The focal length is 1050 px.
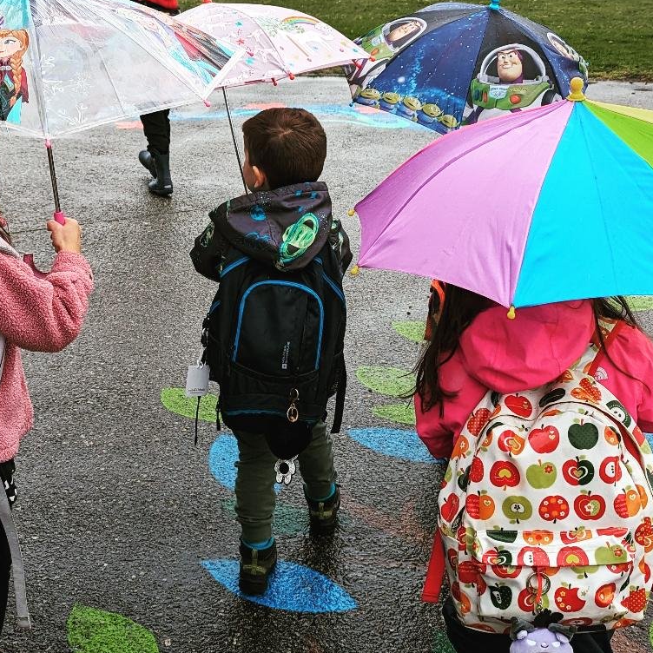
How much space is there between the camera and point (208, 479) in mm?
3687

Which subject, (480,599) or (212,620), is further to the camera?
(212,620)

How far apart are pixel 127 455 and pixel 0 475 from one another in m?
1.47

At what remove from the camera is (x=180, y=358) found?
4656mm

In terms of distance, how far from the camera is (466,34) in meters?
3.37

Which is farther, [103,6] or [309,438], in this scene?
[309,438]

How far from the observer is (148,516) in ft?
11.3

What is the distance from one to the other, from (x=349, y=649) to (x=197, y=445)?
123 cm

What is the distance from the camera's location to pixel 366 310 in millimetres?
5240

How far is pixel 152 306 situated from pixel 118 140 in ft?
12.2

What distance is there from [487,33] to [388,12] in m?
11.5

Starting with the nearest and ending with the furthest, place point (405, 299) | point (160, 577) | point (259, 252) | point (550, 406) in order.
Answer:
point (550, 406), point (259, 252), point (160, 577), point (405, 299)

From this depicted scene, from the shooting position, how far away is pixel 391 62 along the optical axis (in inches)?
136

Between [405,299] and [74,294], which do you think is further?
[405,299]

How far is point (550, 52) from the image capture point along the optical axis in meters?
3.41

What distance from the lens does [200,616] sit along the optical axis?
117 inches

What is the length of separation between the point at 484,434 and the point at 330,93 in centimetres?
840

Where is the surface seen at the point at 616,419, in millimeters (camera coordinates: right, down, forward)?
(588, 189, 2176)

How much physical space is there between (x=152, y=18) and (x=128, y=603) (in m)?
1.64

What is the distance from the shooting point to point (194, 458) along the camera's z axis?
3817 millimetres

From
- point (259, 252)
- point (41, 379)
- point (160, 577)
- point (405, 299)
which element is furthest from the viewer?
point (405, 299)

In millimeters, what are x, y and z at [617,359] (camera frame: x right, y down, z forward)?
(609, 67, 2245)

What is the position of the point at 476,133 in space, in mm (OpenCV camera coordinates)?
(329, -426, 2328)
